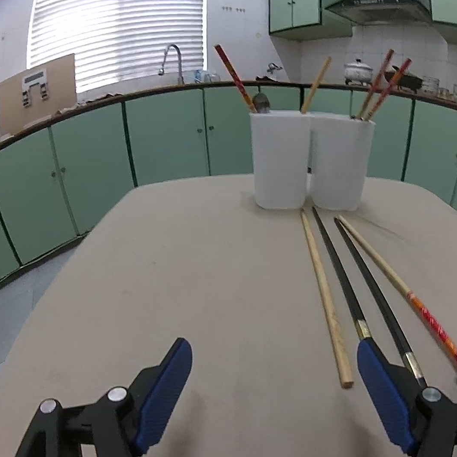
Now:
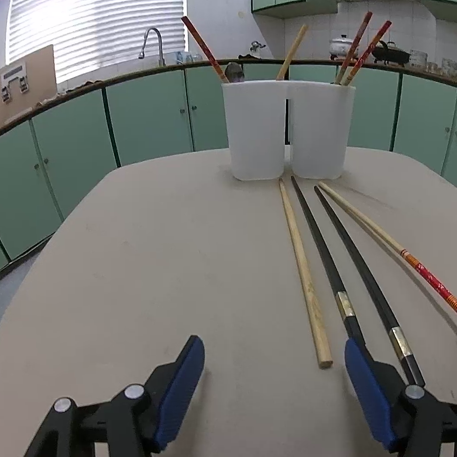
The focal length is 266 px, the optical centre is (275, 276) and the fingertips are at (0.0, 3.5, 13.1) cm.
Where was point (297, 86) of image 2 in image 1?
[321, 120]
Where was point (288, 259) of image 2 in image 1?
[311, 288]
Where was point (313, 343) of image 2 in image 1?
[335, 366]
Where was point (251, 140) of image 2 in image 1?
[275, 170]
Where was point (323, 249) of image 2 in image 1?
[344, 280]
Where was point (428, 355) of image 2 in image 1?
[436, 380]
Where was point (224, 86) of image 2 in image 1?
[252, 116]
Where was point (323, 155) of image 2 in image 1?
[343, 188]
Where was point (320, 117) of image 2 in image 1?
[343, 151]
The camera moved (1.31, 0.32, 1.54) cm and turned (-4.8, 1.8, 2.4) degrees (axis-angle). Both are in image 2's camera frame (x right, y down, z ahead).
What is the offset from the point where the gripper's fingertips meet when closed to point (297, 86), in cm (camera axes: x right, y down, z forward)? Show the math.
In image 1: (321, 120)
Lens distortion: too large to triangulate
Depth by eye ~ 22.8 cm
Right of the camera ~ 2.4 cm
Down from the camera ~ -20.1 cm
From the fingertips = (right, down, depth) - fingertips = (2.4, -20.1, 22.8) - (0.0, 3.5, 13.1) = (2.4, -23.6, 9.7) cm
If I closed now, would that point be between the fingertips? no
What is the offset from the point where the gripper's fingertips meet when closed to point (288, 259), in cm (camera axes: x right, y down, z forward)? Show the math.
In image 1: (311, 288)
Lens distortion: small
With the camera's turn undone = (311, 288) rotated by (4.8, -1.8, -2.4) degrees = (303, 264)
Parallax in x = 303 - 288 = 15 px
Pixels from centre = 303 - 275 = 28 px
Depth = (focal length * move right - pixels from centre * move ahead) / parallax = (266 * 1.31 - 28 * 1.54) / 15 = (348.46 - 43.12) / 15 = 305.34 / 15 = 20.4 cm
Right of the camera = (x - centre x) * depth / focal length = (288 - 275) * 20.4 / 266 = 1.0 cm
Down from the camera = (y - centre y) * depth / focal length = (259 - 276) * 20.4 / 266 = -1.3 cm
From the fingertips = (right, down, depth) - fingertips = (1.0, -1.3, 20.4) - (0.0, 3.5, 13.1) = (1.0, -4.8, 7.3) cm
If I closed now, would that point be between the fingertips? no
